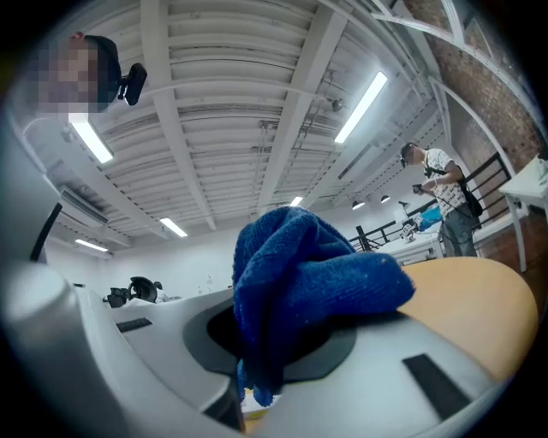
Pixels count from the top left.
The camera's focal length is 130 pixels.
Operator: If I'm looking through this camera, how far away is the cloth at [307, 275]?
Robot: 67 millimetres.
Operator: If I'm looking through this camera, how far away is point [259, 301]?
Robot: 61 millimetres.
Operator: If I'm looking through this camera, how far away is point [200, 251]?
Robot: 3468 millimetres.
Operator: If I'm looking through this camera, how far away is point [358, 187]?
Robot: 3891 millimetres.
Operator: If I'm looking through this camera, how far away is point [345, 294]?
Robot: 57 millimetres.
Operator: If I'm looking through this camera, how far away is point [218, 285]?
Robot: 3253 millimetres.
